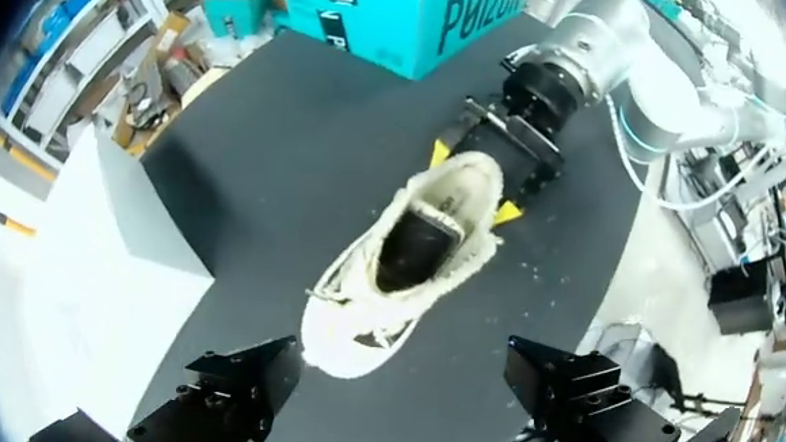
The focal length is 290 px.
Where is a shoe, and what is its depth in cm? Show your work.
Location: (430, 240)
Opposite edges: (368, 230), (437, 299)
Size in pixels = √((437 − 368)² + (299 − 230)²) = 98 px
True size ≈ 7.2 cm
Depth = focal length × true size ÷ size in pixels = 290 × 7.2 ÷ 98 = 21.3 cm
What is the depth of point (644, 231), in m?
1.148
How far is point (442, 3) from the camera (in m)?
0.255
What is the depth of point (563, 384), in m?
0.062
